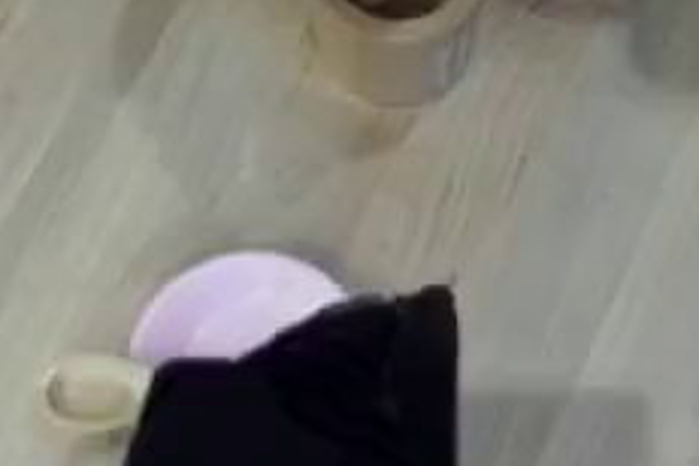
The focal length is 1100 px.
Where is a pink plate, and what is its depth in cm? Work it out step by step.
Position in the image: (243, 295)
Edges: (131, 354), (309, 265)
Apparent size = √((309 − 131)² + (354 − 265)²) = 199 px
Real size ≈ 6.3 cm
Distance = focal length × real size / apparent size = 1100 × 6.3 / 199 = 34.8 cm
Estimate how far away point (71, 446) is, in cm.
35.6
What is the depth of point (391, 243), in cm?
37.7
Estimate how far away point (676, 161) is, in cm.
39.0
